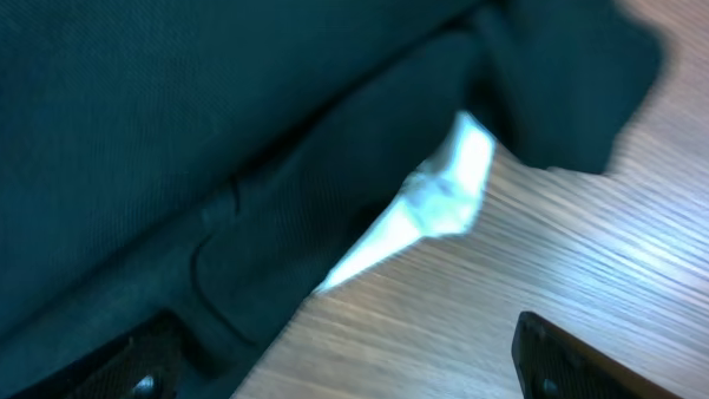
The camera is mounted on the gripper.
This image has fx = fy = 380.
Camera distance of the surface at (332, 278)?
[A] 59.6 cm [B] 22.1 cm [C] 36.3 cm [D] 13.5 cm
D
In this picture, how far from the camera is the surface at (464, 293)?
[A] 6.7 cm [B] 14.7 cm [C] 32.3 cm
B
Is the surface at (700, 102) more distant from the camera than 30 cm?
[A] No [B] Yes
A
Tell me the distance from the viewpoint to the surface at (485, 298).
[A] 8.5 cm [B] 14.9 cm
B
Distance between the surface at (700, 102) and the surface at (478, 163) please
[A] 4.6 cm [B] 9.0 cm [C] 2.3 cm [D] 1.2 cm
B
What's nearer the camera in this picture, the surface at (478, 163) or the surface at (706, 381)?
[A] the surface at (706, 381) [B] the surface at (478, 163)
B
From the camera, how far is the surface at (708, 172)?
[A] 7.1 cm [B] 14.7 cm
B
